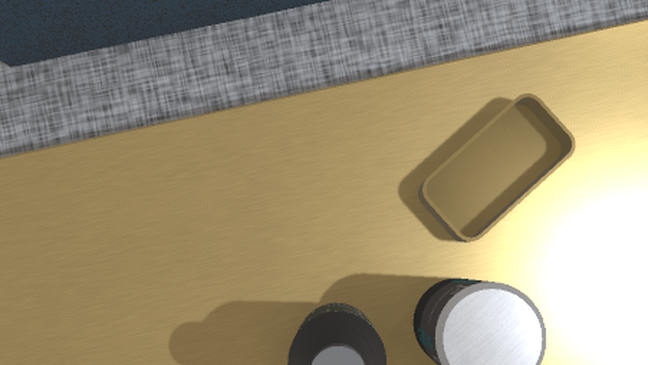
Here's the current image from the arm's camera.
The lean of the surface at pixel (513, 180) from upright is 90 deg.
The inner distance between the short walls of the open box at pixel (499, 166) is 4.2 in.
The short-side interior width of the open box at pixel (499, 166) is 2.1 in.
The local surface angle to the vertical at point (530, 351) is 89 deg.
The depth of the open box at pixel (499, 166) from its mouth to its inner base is 0.9 in.
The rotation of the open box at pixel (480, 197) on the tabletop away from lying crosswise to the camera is 42 deg.
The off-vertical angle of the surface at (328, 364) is 90 deg.
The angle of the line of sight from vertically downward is 7 deg.
